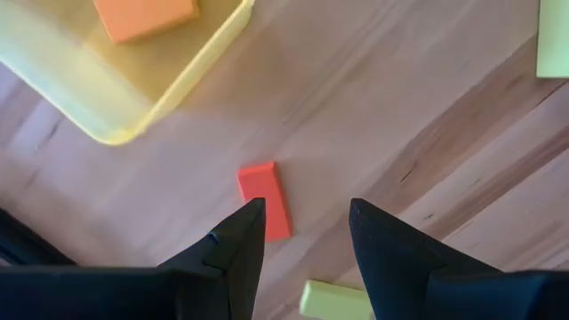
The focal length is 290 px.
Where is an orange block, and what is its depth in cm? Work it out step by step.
Location: (260, 183)
Endpoints: (255, 167), (274, 240)
Size in pixels = √((274 - 255)² + (240 - 167)²) = 75 px
Physical size ≈ 6.2 cm
Distance from the camera = focal length · physical size / size in pixels = 290 · 6.2 / 75 = 24.0 cm
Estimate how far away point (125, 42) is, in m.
0.191
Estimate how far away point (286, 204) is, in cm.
23.8
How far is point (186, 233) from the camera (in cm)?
24.9
